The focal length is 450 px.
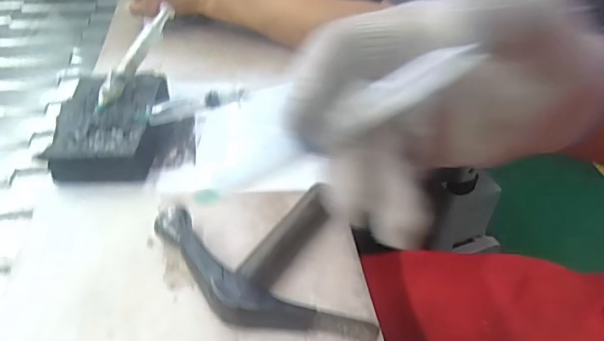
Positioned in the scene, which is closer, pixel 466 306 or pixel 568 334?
pixel 568 334

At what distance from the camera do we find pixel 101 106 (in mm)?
415

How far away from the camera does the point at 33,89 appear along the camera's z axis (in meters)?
0.609

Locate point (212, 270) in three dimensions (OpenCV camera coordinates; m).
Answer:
(-0.059, 0.066, 0.299)

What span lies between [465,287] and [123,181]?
344 mm

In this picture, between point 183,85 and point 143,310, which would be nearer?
point 143,310

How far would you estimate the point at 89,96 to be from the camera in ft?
1.409

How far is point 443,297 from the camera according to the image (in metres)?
0.452

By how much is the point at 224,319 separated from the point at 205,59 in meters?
0.363

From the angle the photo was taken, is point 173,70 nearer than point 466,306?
No

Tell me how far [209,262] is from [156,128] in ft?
0.507

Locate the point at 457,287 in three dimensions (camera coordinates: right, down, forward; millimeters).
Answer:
(158, 118, 458)

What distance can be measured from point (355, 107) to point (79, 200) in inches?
11.40

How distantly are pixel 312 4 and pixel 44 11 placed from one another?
0.522 metres

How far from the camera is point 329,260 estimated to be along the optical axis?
1.095 feet

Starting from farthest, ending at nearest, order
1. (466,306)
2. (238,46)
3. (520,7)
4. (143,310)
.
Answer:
(520,7), (238,46), (466,306), (143,310)

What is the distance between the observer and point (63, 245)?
0.352m

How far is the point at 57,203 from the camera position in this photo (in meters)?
0.404

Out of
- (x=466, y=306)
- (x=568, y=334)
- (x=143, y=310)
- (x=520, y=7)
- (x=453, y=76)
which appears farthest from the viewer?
(x=520, y=7)

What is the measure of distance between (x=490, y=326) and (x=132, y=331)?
1.022 ft

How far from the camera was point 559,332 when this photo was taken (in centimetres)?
38.8

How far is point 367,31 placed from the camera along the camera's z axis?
0.578 m

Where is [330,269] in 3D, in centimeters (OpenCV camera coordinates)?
(2.1, 7.2, 33.0)
